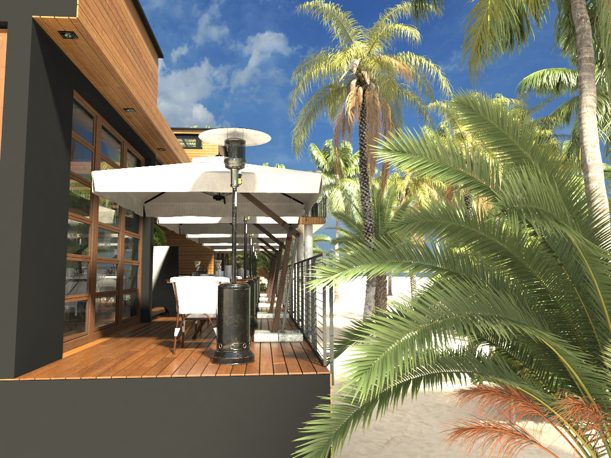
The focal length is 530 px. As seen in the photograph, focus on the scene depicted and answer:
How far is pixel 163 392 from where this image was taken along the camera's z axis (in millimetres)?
4244

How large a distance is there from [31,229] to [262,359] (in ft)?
7.70

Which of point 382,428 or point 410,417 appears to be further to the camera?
point 410,417

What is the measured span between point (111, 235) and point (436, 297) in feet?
17.4

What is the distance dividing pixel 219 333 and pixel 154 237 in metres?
12.3

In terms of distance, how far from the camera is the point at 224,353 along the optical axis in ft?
15.7

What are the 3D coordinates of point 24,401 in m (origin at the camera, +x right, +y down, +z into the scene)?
(-2.21, 1.43, 4.15)

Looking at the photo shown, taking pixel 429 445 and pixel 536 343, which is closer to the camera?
pixel 536 343

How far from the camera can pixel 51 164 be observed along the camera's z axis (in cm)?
488

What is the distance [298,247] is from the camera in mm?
28753

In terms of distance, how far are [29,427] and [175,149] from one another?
6132 millimetres

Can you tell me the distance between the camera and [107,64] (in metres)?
5.48

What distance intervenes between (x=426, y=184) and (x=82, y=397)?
86.2 feet

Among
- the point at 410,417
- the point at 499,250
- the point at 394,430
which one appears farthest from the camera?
the point at 410,417

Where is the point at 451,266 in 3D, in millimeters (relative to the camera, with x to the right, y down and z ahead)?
(1241, 408, 4502)

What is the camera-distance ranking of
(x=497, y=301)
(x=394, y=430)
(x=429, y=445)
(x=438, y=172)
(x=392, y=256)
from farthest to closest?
1. (x=394, y=430)
2. (x=429, y=445)
3. (x=392, y=256)
4. (x=438, y=172)
5. (x=497, y=301)

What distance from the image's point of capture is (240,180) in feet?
16.7

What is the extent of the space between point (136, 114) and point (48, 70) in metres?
2.41

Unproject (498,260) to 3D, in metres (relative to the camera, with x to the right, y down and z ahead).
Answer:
(1.81, 0.39, 4.95)

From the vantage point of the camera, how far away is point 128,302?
829 centimetres

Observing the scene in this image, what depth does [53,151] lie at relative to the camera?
493 centimetres

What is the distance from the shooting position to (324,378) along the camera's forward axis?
436 centimetres

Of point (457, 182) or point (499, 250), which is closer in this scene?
point (457, 182)
